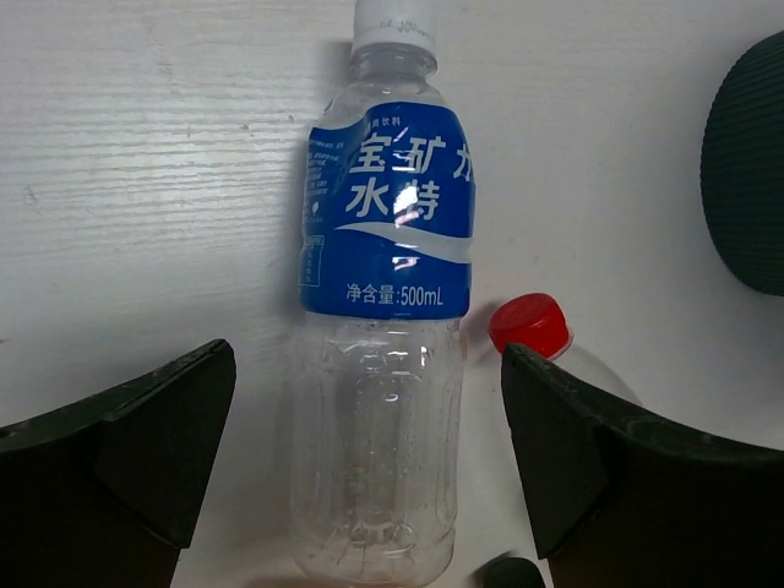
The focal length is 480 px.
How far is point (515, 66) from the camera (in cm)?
22.8
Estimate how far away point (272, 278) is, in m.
0.20
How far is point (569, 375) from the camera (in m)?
0.11
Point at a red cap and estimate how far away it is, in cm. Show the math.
Position in the image: (529, 324)
Edges: (495, 347), (562, 314)
Span in pixels = √((562 - 495)² + (347 - 314)²) = 75 px
Actual span ≈ 3.1 cm
Distance from the camera = focal length · actual span / span in pixels = 480 · 3.1 / 75 = 19.8 cm
